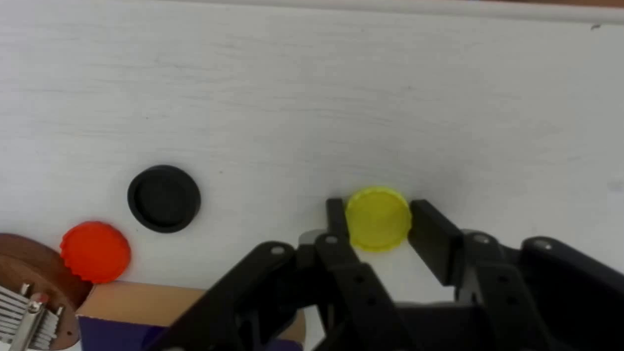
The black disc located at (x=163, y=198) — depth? 17.0 cm
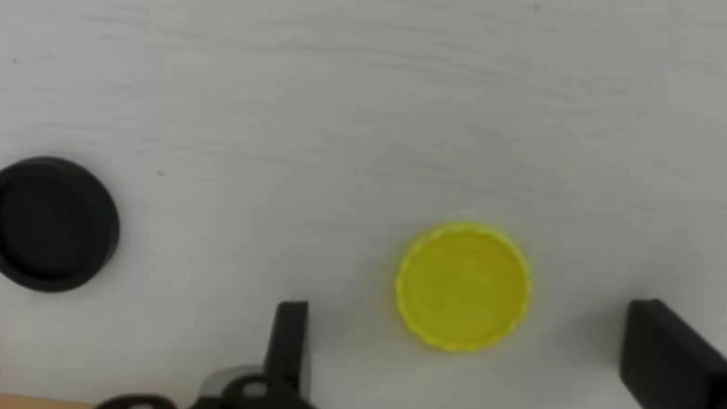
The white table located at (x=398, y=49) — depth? 15.1 cm
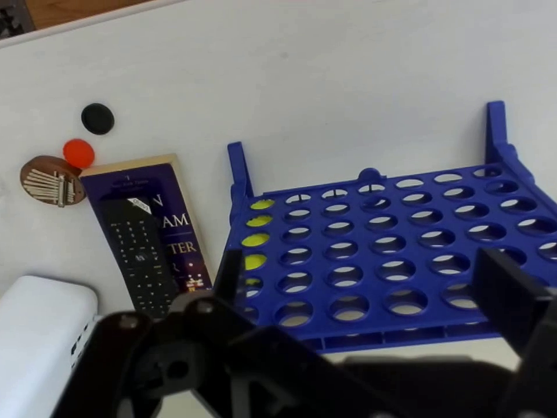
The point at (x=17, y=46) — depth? 42.0 cm
